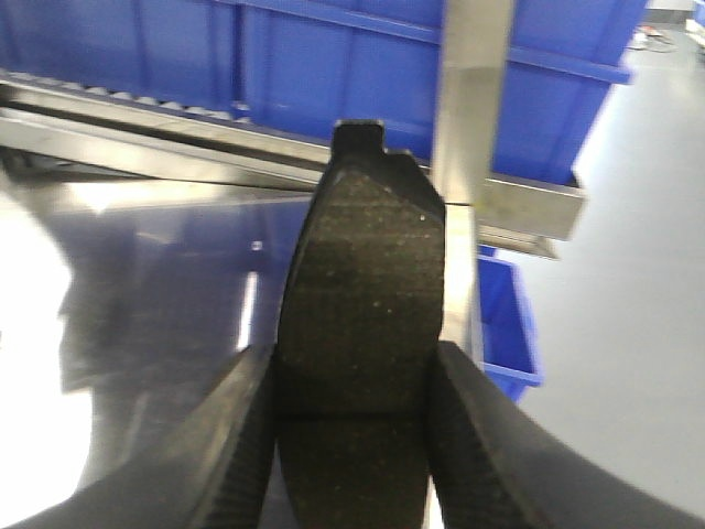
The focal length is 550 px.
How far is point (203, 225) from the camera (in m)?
0.60
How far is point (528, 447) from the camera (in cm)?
7.7
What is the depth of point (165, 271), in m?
0.53
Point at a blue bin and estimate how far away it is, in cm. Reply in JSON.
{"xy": [512, 364], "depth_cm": 101.5}
